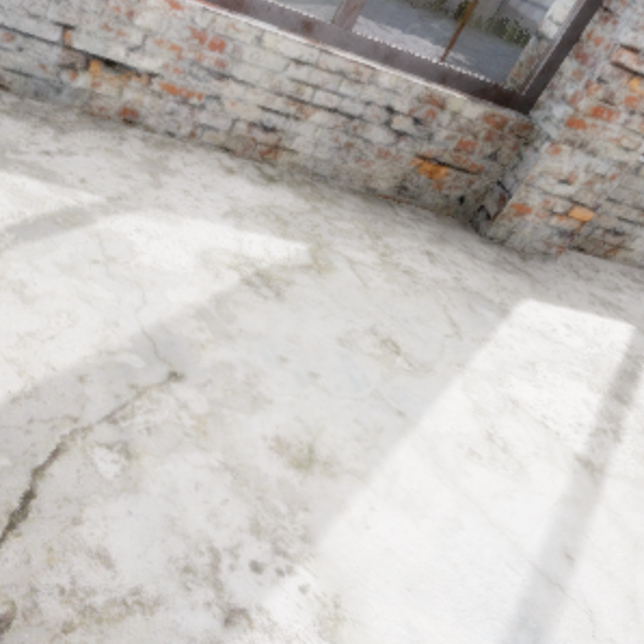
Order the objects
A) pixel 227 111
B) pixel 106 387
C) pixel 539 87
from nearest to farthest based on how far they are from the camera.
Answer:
pixel 106 387 < pixel 227 111 < pixel 539 87

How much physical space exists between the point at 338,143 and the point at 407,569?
2.52 metres

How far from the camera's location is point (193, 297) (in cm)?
271

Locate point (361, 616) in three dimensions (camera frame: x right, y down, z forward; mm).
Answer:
(98, 822, 1970)

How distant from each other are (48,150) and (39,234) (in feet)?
2.23

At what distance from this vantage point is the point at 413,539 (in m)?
2.28

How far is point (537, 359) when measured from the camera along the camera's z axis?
3568 millimetres

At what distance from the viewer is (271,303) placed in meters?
2.92

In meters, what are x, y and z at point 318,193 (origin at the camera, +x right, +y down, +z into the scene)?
(-0.04, -0.73, 3.95)

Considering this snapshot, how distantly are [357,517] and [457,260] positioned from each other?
7.08 ft

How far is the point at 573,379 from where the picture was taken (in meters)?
3.58

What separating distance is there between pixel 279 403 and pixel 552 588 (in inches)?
42.3

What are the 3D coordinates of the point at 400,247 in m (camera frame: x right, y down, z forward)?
(0.40, -0.41, 3.87)

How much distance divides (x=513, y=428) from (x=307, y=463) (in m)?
1.09

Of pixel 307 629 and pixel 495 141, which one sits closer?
pixel 307 629

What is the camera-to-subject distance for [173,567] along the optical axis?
5.91 ft

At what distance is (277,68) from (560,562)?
8.55 ft

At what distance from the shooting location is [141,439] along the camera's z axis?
2063 millimetres

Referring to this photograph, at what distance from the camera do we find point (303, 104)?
3.75m

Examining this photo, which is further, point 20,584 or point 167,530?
point 167,530

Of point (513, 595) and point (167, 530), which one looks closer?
point (167, 530)

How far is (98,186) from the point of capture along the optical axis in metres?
3.00

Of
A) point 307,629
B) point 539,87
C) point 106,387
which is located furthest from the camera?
point 539,87
